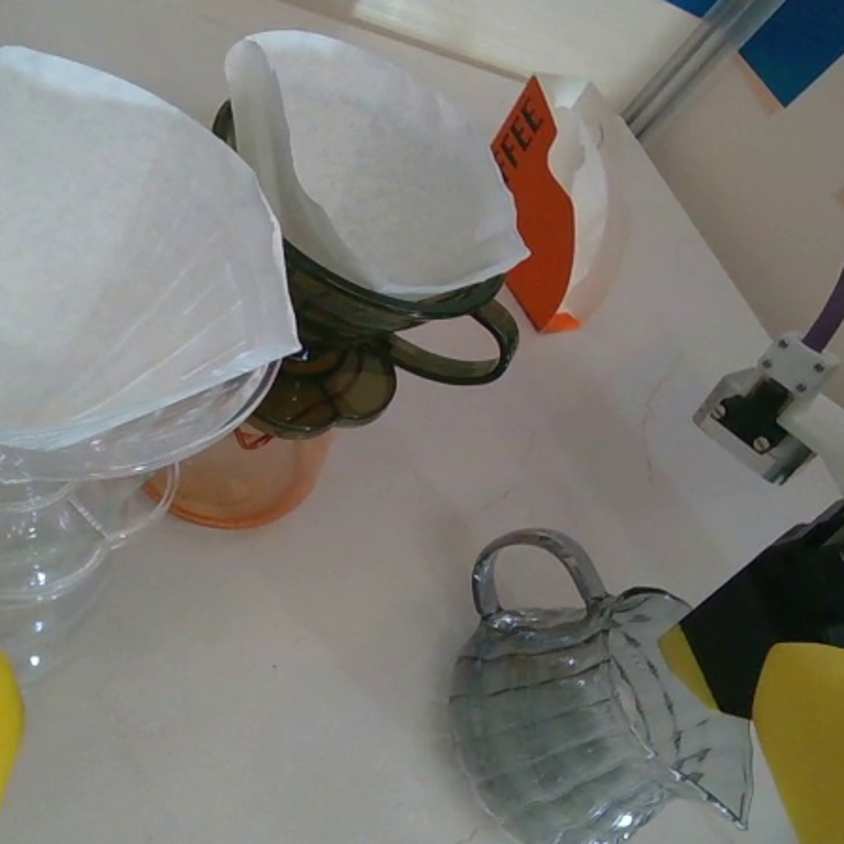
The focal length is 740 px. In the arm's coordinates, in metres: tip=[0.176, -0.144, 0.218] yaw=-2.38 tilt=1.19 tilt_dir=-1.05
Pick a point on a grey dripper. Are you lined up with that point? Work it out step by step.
Grey dripper: at (591, 711)
Spot straight below the gripper: below the picture
Gap right in the picture ≈ 0.159 m
Gap up in the picture ≈ 0.051 m
Picture right, in the arm's axes = (cos(yaw), sin(yaw)) = (cos(-2.38), sin(-2.38)) = (-0.724, -0.690)
Picture up, in the arm's axes = (-sin(yaw), cos(yaw)) = (0.690, -0.724)
Move = gap right × picture right + gap up × picture up = 0.159 × (-0.724, -0.690) + 0.051 × (0.690, -0.724) = (-0.080, -0.147) m
Goal = tip + move = (0.176, -0.144) + (-0.080, -0.147) = (0.096, -0.291) m
Distance to move = √((-0.080)² + (-0.147)²) = 0.167 m
Lined up (within 0.02 m)? 0.167 ≥ 0.02, so no
